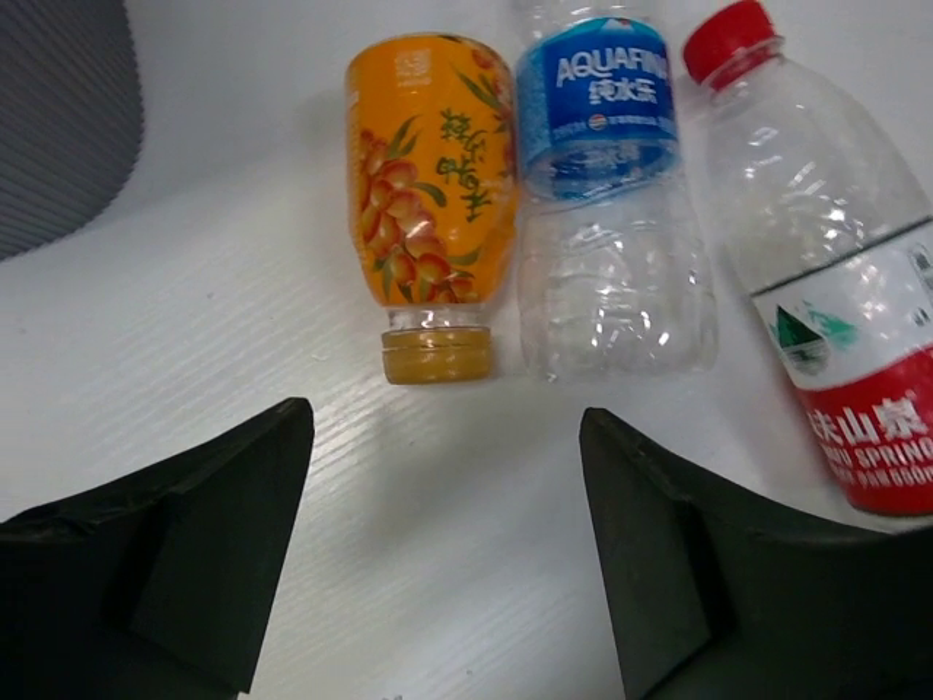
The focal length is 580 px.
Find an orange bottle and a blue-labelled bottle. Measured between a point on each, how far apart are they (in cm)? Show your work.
Orange bottle: pixel (429, 95), depth ~ 18.8 cm
Blue-labelled bottle: pixel (614, 273), depth ~ 20.2 cm
Gap across the image ~ 8.6 cm
Depth gap = 20.2 - 18.8 = 1.4 cm
Straight-line distance = sqrt(gap across the image**2 + depth gap**2) = sqrt(8.6**2 + 1.4**2) = 8.7 cm
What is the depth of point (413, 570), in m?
0.227
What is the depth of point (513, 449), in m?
0.233
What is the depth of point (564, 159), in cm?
19.8
